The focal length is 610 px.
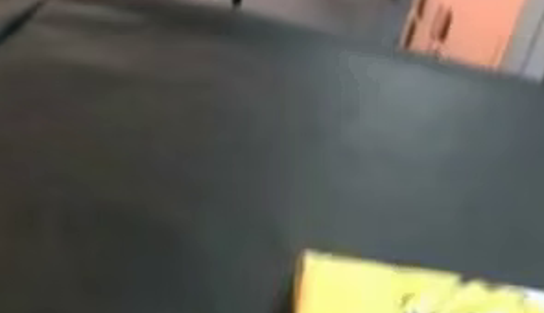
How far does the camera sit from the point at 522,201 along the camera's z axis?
0.419 metres

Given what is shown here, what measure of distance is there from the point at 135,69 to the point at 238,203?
0.165m

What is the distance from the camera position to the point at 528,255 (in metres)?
0.369

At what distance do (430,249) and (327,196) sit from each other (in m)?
0.073

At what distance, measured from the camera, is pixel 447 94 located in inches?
21.26

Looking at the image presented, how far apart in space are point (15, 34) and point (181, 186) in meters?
0.211

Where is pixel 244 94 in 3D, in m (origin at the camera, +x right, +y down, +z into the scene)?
(-0.020, -0.046, 0.468)

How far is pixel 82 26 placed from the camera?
510mm

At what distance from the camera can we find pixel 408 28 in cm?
188.2

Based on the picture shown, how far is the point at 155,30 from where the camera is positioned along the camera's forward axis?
530 mm

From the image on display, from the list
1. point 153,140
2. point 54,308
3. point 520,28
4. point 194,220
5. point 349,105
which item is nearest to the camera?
point 54,308

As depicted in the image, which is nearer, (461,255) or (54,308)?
(54,308)

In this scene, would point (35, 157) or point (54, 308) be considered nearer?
point (54, 308)

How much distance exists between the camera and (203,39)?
53.5 cm

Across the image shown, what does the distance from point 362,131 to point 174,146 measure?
144 millimetres

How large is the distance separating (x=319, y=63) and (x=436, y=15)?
48.27 inches

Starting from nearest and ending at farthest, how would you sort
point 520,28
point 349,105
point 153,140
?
point 153,140, point 349,105, point 520,28

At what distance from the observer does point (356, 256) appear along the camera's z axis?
34.1cm

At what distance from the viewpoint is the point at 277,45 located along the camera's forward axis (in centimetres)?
55.4

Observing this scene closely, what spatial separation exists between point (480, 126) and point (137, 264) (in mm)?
322

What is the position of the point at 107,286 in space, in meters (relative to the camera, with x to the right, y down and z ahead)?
(-0.077, 0.062, 0.293)

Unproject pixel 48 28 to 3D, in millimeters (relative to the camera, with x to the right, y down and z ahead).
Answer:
(-171, -98, 497)

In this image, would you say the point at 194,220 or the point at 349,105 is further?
the point at 349,105
